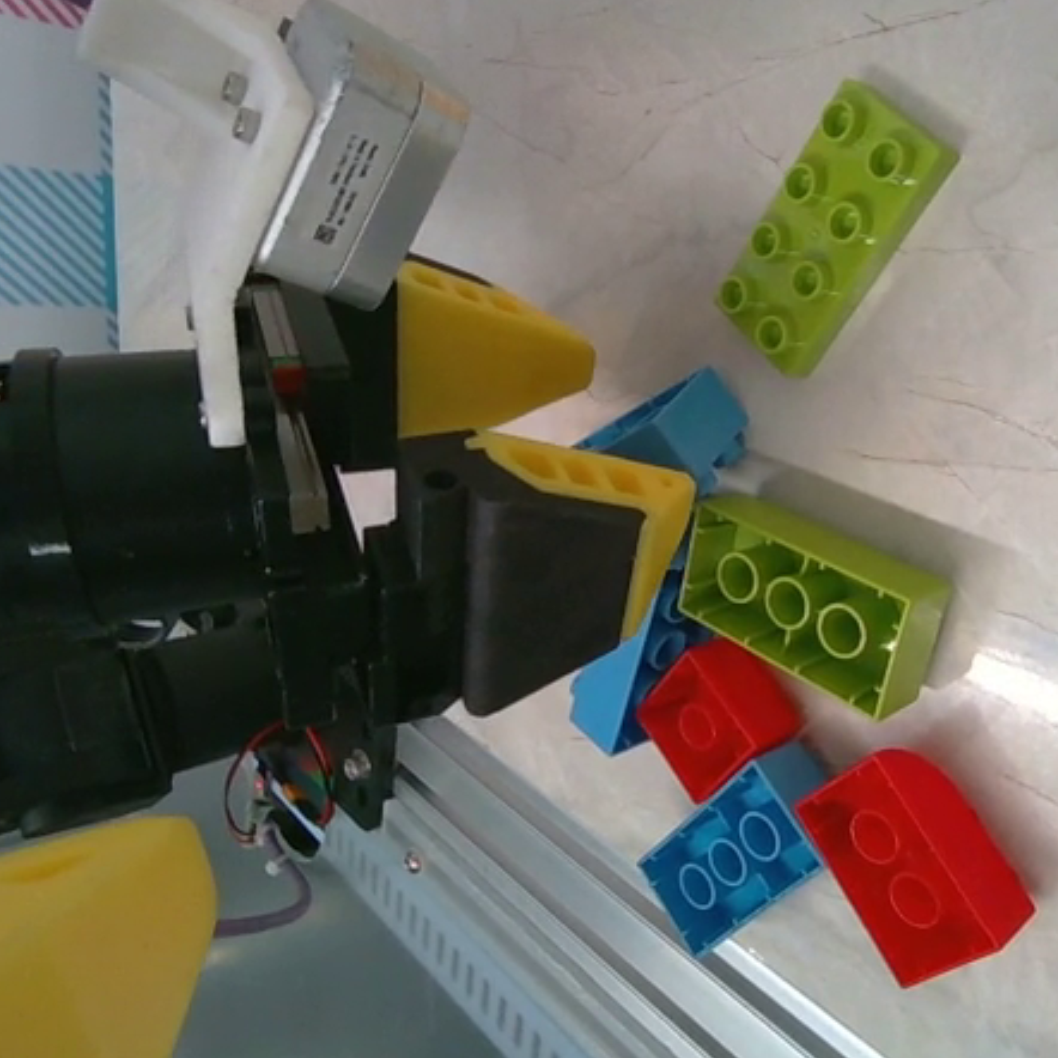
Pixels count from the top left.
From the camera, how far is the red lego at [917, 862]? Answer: 0.213 m.
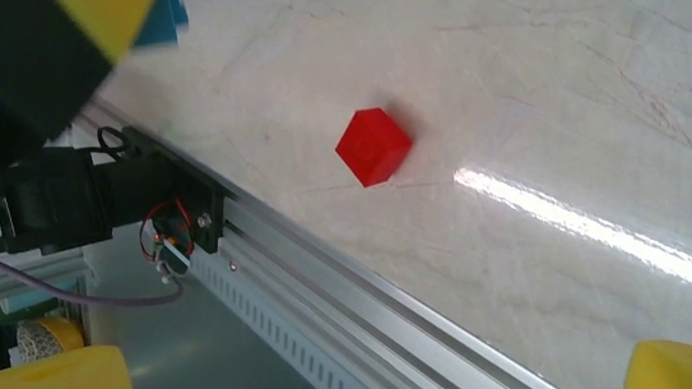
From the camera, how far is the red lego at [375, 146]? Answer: 0.274 m.
